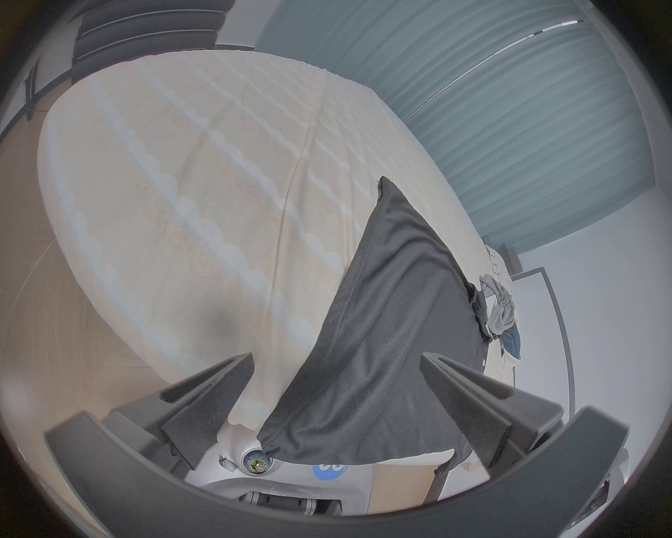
How much distance separates the camera from the spot at pixel 433,137?
A) 0.31 m
B) 0.59 m
C) 1.13 m
Answer: C) 1.13 m
What's the depth of the spot at pixel 488,198 in this frame?
A) 1.23 m
B) 1.89 m
Answer: A) 1.23 m
Is the spot at pixel 297,380 more distant from the camera than 0.05 m?
A) No
B) Yes
Answer: B) Yes
From where this photo was taken, how far away is the spot at pixel 183,160?
A) 0.11 m
B) 0.07 m
C) 0.04 m
Answer: A) 0.11 m
Which sits further from the lens, the spot at pixel 317,308 or the spot at pixel 232,310?
A) the spot at pixel 317,308
B) the spot at pixel 232,310
Answer: A) the spot at pixel 317,308
depth of the spot at pixel 219,205
A) 0.25 m
B) 0.13 m
C) 0.07 m
D) 0.47 m
Answer: B) 0.13 m
